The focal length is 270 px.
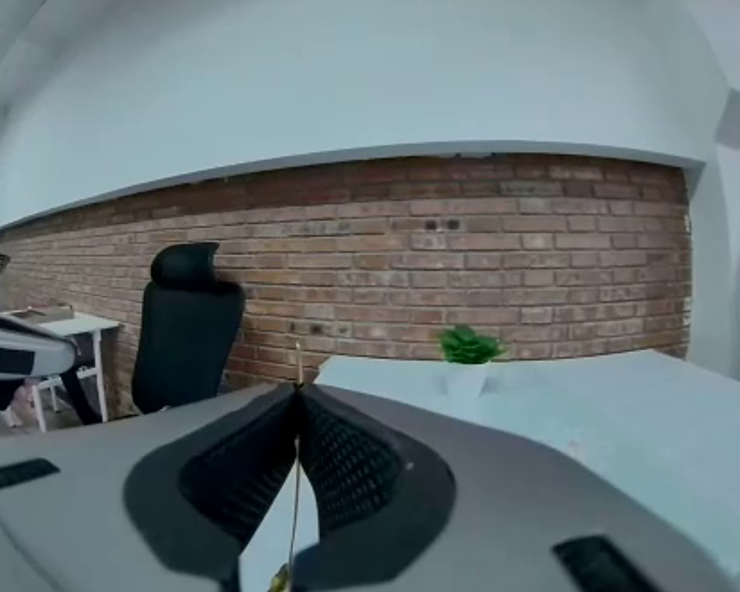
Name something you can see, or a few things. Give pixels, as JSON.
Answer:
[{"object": "spoon", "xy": [277, 583]}]

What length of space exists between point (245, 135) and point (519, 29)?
1040 millimetres

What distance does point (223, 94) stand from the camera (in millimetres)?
740

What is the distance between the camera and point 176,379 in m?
0.77

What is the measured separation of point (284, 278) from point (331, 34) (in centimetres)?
91.1

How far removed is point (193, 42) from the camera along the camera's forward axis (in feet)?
2.35

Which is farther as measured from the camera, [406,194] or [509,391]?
[406,194]

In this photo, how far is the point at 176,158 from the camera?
785mm

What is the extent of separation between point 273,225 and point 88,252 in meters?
1.25

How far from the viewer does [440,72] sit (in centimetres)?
68.0

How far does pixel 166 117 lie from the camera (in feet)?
2.52

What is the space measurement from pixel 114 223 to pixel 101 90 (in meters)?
0.85

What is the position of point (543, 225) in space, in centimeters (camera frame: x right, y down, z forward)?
(58.0, -21.1, 84.0)

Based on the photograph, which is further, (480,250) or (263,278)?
(263,278)

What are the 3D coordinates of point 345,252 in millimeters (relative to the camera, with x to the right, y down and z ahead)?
(-79, -146, 902)

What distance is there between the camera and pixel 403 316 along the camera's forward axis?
90.8 centimetres

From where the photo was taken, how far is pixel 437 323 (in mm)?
901
